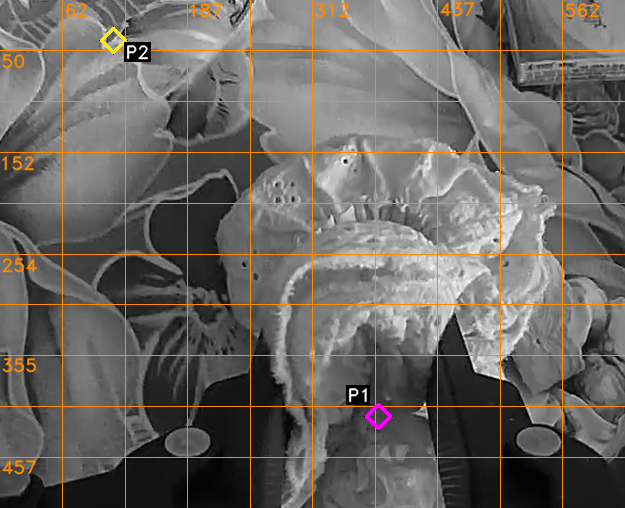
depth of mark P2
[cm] Maybe 19.1 centimeters.
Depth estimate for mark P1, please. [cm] Roughly 10.9 centimeters.
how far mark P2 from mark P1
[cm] About 15.7 centimeters, straight-line.
